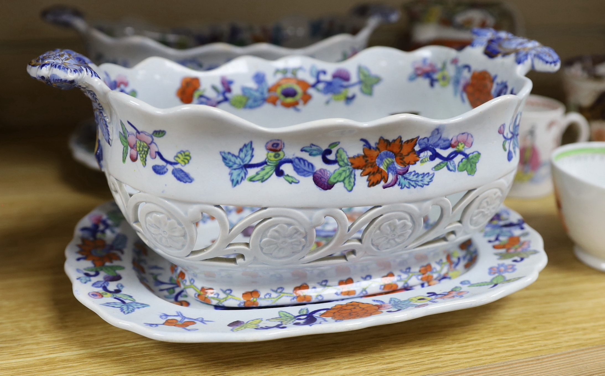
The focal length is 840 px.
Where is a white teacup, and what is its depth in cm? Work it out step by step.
Position in the image: (542, 144)
Edge pixels: (524, 197), (557, 100)
Apparent size = √((557 - 524)² + (197 - 100)²) = 102 px
Actual size ≈ 7.0 cm
Depth = focal length × actual size / apparent size = 840 × 7.0 / 102 = 57.6 cm
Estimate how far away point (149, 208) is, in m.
0.40
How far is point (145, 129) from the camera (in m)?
0.39
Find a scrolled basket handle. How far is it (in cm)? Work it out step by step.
Position in the image: (73, 77)
Edge pixels: (43, 54), (111, 140)
Apparent size = √((111 - 43)² + (140 - 54)²) = 110 px
Actual size ≈ 5.1 cm
Depth = focal length × actual size / apparent size = 840 × 5.1 / 110 = 38.9 cm
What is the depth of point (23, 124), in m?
0.68
